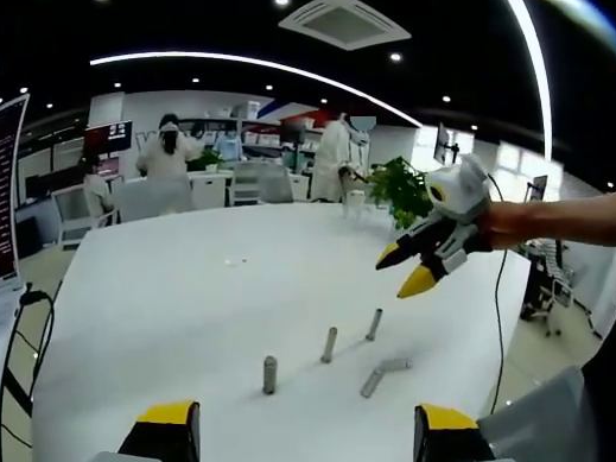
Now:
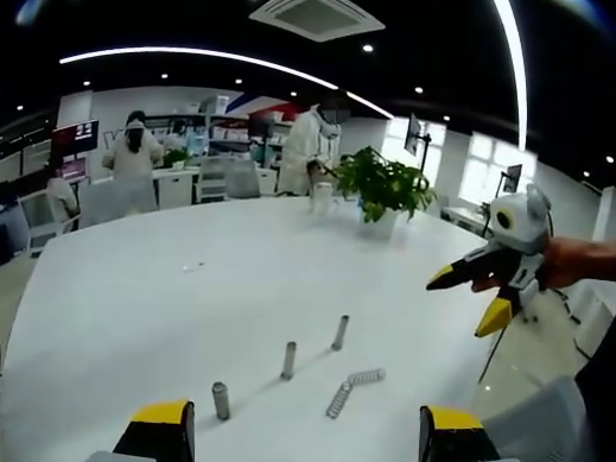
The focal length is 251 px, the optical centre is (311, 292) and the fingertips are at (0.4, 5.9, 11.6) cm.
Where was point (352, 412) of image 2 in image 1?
[384, 395]
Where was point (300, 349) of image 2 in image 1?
[339, 336]
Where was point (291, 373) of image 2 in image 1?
[330, 357]
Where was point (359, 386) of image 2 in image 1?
[389, 372]
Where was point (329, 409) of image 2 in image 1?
[363, 390]
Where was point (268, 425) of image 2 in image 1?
[309, 401]
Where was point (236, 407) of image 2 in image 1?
[280, 384]
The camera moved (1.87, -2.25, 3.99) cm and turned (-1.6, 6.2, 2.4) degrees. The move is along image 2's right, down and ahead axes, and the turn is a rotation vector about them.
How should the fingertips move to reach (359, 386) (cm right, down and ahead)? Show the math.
Same point in image 1: (389, 372)
Lens distortion: small
With the camera's turn undone = (389, 372) rotated by (1.6, -6.2, -2.4) degrees = (363, 360)
Shift in y = 360 - 386 = -26 px
Pixels from centre = 360 - 292 = 68 px
Depth = (focal length · move down - pixels from centre · move ahead) / shift = (251 · (-2.25) - 68 · 3.99) / (-26) = (-564.75 - 271.32) / (-26) = -836.07 / (-26) = 32.2 cm
Right of the camera ≈ 6.5 cm
Down from the camera ≈ 12.8 cm
From the fingertips = (right, down, depth) - fingertips = (6.5, 12.8, 32.2) - (0.4, 5.9, 11.6) = (6.1, 6.9, 20.6) cm
Between the fingers? no
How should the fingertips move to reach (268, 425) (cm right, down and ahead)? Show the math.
Same point in image 1: (309, 401)
Lens distortion: too large to triangulate
Depth by eye ≈ 24.8 cm
Right of the camera ≈ -4.8 cm
Down from the camera ≈ 14.8 cm
From the fingertips = (right, down, depth) - fingertips = (-4.8, 14.8, 24.8) - (0.4, 5.9, 11.6) = (-5.2, 8.9, 13.2) cm
Between the fingers? no
